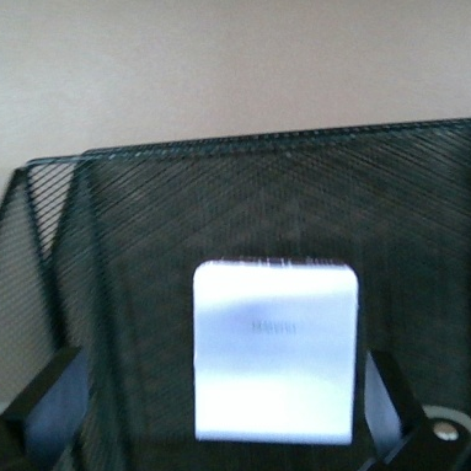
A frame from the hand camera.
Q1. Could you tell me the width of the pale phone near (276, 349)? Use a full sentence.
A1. Width-wise, the pale phone near (276, 349) comes in at 7.7 cm.

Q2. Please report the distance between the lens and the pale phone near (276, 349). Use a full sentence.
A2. The pale phone near (276, 349) lies at roughly 22.1 cm from the camera.

